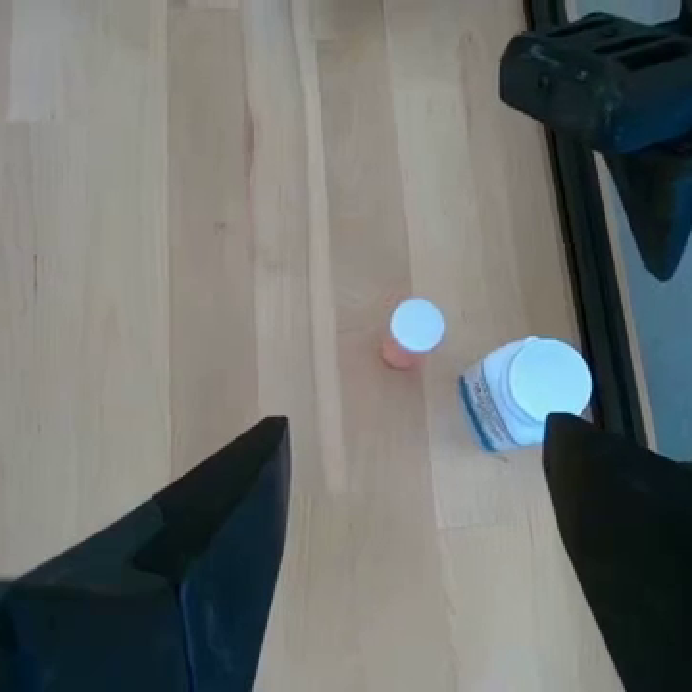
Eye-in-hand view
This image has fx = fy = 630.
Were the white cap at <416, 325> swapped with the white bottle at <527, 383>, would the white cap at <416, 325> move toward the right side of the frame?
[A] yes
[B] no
A
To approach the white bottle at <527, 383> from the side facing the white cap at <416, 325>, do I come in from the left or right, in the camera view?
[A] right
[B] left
B
